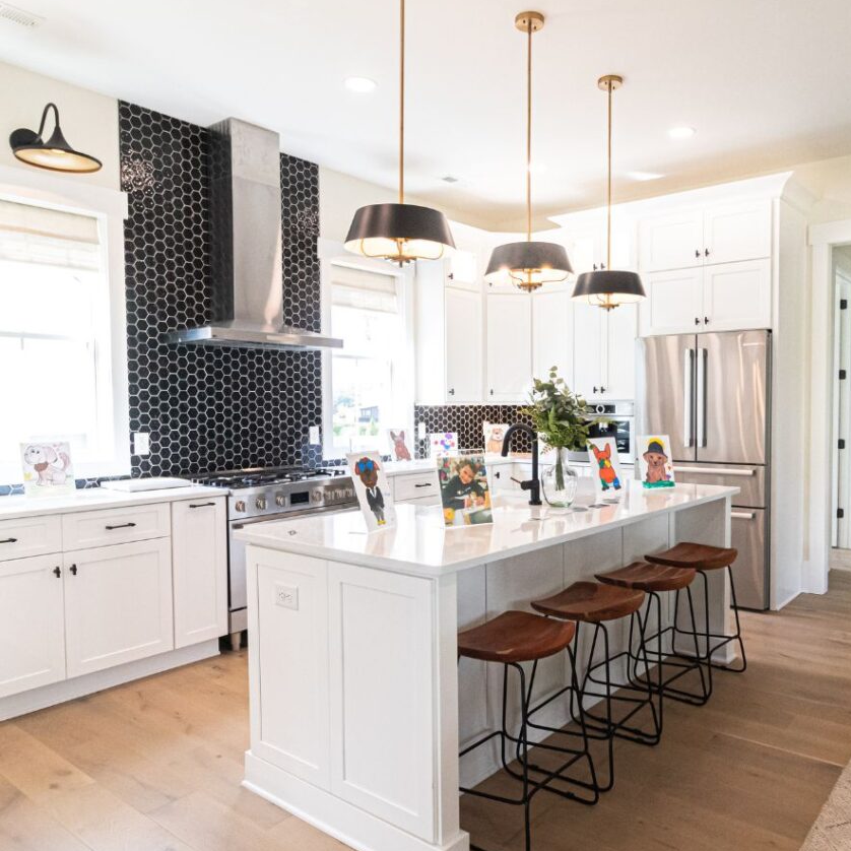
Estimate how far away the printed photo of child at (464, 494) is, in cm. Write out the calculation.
Endpoints: (460, 454), (469, 525)
True size ≈ 25.5 cm
Size in the image = √((469 - 460)² + (525 - 454)²) = 72 px
Focal length ≈ 730 px
Depth = focal length · true size / size in the image = 730 · 25.5 / 72 = 258.5 cm
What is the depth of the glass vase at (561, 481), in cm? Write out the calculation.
Endpoints: (559, 448), (559, 508)
True size ≈ 25.0 cm
Size in the image = 508 - 448 = 60 px
Depth = focal length · true size / size in the image = 730 · 25.0 / 60 = 304.2 cm
